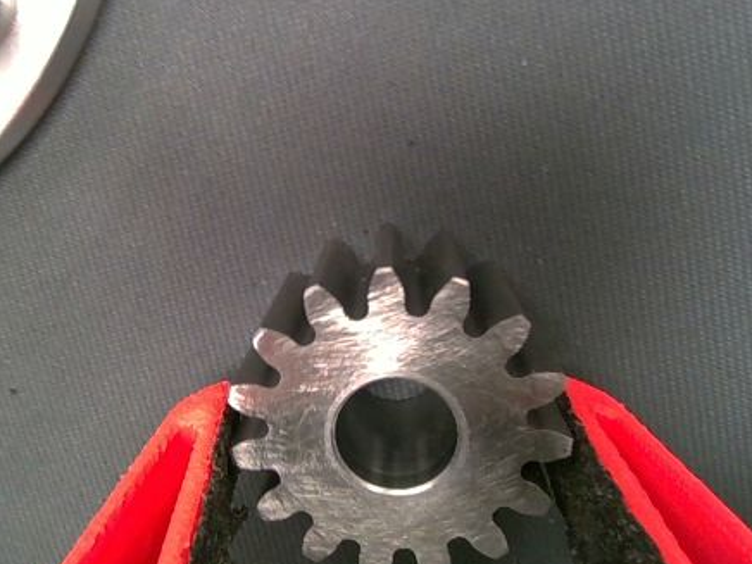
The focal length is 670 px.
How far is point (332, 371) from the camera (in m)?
0.079
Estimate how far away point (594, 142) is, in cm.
9.5
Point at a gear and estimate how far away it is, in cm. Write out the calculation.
Location: (402, 437)
Opposite edges: (313, 520), (513, 298)
Size in pixels = √((513 - 313)² + (520 - 298)²) = 299 px
Real size ≈ 3.7 cm
Distance = focal length × real size / size in pixels = 670 × 3.7 / 299 = 8.3 cm
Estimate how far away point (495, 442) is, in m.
0.080
